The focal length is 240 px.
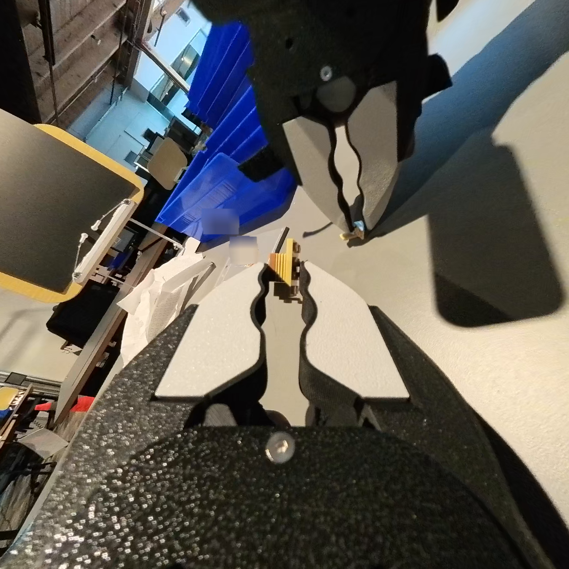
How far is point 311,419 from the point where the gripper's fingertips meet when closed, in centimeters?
9.9

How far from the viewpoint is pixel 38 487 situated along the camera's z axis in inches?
139.27

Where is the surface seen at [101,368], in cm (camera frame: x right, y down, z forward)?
(-116.5, 53.7, 152.2)

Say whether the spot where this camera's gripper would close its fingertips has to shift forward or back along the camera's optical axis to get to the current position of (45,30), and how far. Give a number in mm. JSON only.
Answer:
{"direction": "forward", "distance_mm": 3279}

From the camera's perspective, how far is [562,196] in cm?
11.6

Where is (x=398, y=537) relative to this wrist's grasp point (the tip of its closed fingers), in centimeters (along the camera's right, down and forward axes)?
(1.9, 5.1, -10.5)

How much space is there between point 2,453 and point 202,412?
15.335ft

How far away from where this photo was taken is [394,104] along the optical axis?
128mm

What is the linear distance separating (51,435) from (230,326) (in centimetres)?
456.1

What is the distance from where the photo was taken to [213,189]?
0.337 meters

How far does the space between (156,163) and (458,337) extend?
7.001 feet

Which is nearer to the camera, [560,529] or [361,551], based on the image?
[361,551]

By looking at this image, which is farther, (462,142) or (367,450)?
(462,142)

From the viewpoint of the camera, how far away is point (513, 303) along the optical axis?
0.360ft

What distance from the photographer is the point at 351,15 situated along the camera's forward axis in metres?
0.111

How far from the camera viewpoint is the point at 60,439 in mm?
3088

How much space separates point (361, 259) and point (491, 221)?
3.07 inches

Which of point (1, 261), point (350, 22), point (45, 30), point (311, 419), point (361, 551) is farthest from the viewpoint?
point (45, 30)

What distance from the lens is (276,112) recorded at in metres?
0.147

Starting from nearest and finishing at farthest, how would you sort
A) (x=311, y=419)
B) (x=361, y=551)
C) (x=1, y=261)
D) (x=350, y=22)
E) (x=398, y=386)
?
(x=361, y=551)
(x=398, y=386)
(x=350, y=22)
(x=311, y=419)
(x=1, y=261)

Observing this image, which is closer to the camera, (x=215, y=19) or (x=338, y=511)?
(x=338, y=511)

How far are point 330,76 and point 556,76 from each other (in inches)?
5.68

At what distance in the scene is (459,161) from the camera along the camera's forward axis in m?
0.166

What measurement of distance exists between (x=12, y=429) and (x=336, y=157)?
5059 millimetres

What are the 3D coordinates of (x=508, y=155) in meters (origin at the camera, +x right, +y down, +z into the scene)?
(0.135, -0.078, 0.144)

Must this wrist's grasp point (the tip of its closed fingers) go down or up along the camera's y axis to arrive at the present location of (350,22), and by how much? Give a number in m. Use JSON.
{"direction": "up", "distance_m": 0.110}

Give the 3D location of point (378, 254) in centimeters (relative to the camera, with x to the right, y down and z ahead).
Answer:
(7.0, -2.3, 17.7)
